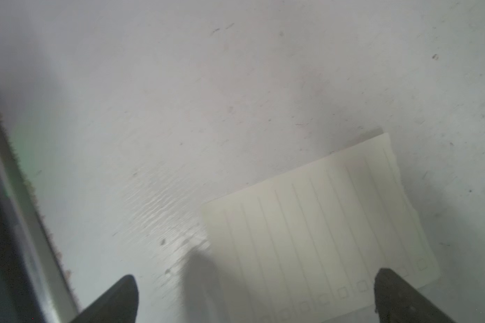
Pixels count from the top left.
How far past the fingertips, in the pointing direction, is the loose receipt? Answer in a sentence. Looking down the gripper's axis, the fingertips are behind the loose receipt by 1.3 in.
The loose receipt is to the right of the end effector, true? Yep
